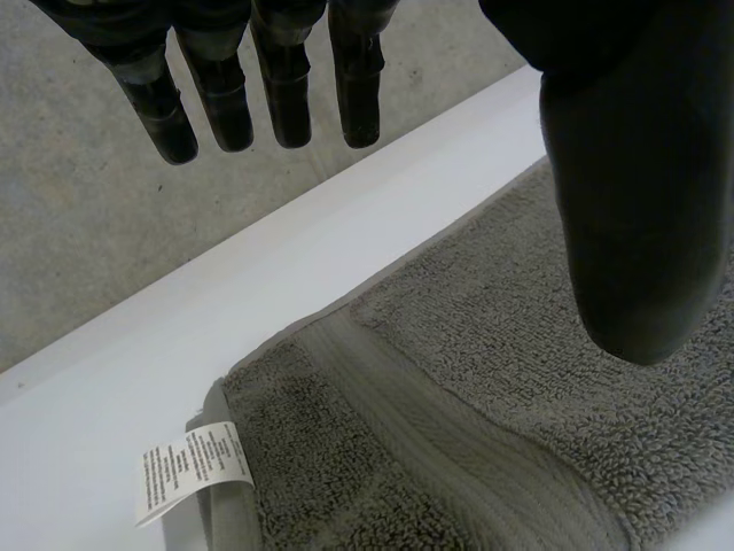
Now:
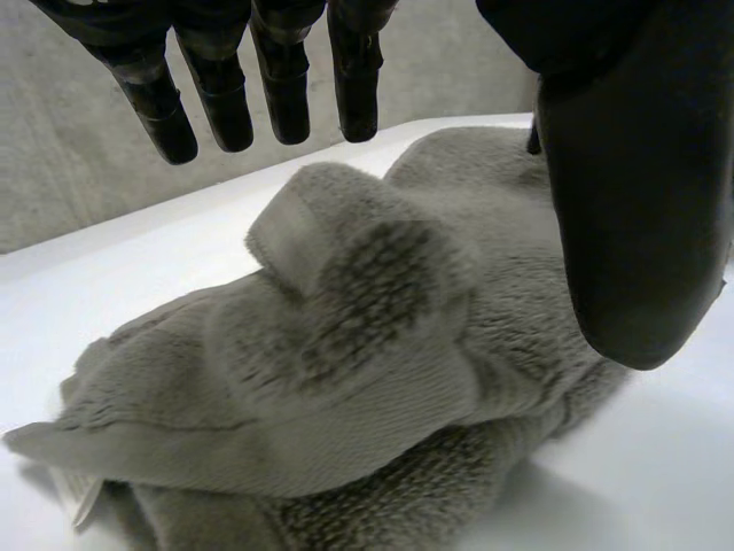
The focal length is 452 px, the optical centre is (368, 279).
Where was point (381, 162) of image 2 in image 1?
hidden
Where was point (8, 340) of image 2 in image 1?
[363, 262]
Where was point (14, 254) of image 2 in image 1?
[281, 210]
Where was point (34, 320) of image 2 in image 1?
[369, 247]
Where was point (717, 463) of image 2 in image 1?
out of view
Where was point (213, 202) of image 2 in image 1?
[436, 140]
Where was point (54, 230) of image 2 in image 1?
[302, 186]
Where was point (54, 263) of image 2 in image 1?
[330, 209]
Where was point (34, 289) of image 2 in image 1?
[340, 228]
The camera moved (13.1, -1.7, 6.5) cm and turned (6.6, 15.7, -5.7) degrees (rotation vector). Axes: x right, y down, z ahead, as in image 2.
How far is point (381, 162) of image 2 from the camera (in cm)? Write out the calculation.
Match in image 1: hidden, so can't triangulate
Depth by eye ≈ 63.4 cm
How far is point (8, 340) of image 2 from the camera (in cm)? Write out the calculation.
Match in image 1: (363, 262)
Lens distortion: small
Without the rotation = (363, 262) rotated by (-6.6, -15.7, 5.7) degrees = (235, 308)
Disparity in x = 235 - 8 = 227 px
Pixels from centre = 235 - 368 = -133 px
Depth = (focal length * move right - pixels from centre * move ahead) / disparity = (452 * 13.1 - (-133) * 6.5) / 227 = (5921.2 - (-864.5)) / 227 = 6785.7 / 227 = 29.9 cm
